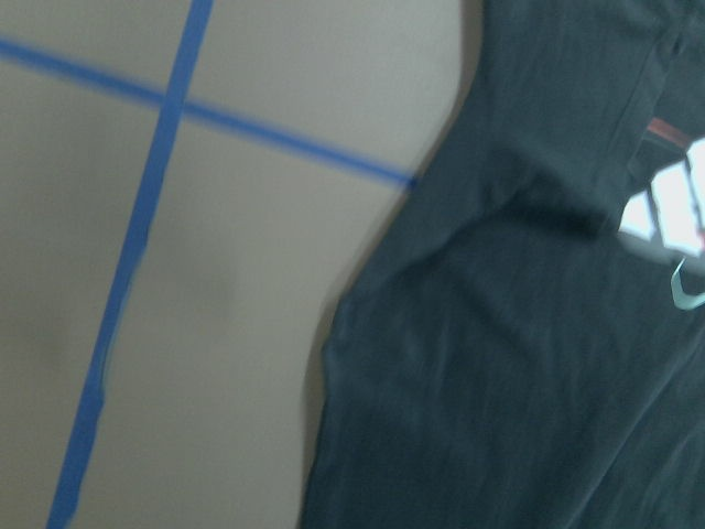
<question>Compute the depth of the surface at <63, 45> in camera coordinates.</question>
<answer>23.3cm</answer>
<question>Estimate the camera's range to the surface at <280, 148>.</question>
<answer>26.7cm</answer>
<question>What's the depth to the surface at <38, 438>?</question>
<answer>21.4cm</answer>
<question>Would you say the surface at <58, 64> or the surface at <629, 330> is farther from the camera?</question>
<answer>The surface at <629, 330></answer>
